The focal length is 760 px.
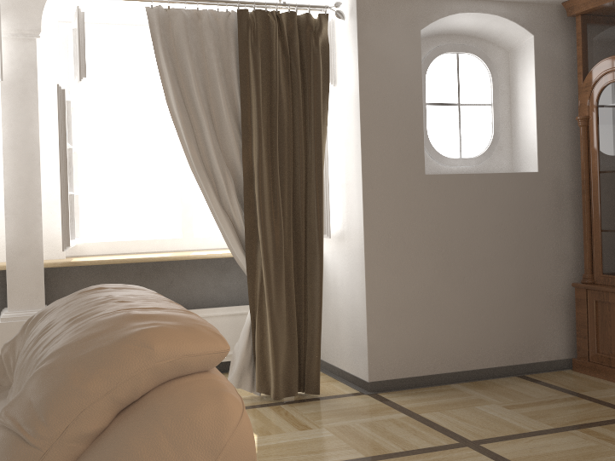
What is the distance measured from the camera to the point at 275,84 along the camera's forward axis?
166 inches

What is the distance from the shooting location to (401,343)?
447 cm

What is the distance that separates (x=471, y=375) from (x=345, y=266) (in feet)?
3.27

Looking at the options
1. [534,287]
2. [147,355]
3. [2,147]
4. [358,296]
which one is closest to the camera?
[147,355]

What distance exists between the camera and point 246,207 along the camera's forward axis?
421cm

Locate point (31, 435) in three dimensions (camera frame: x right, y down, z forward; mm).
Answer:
(-470, 350, 1276)

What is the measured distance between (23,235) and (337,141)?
1.93m

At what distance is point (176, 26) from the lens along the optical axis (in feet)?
13.5

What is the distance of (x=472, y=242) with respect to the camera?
15.2ft

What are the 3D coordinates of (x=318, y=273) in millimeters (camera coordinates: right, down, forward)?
(61, 242, 4329)

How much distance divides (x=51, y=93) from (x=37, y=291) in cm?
124

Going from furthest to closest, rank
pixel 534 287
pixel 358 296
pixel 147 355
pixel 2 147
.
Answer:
pixel 534 287, pixel 358 296, pixel 2 147, pixel 147 355

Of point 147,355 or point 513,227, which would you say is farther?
point 513,227

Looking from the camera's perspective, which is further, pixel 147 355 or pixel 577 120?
pixel 577 120

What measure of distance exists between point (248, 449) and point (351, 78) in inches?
133

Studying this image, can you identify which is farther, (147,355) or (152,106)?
(152,106)

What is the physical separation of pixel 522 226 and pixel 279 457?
228 cm

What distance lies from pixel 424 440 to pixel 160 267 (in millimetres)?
2095

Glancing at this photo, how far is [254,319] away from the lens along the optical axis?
427 cm

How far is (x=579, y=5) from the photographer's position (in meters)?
4.65

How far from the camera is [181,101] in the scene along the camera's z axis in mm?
4112

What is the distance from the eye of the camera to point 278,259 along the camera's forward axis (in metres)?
4.22

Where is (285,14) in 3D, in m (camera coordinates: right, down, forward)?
(-0.13, -1.23, 4.26)
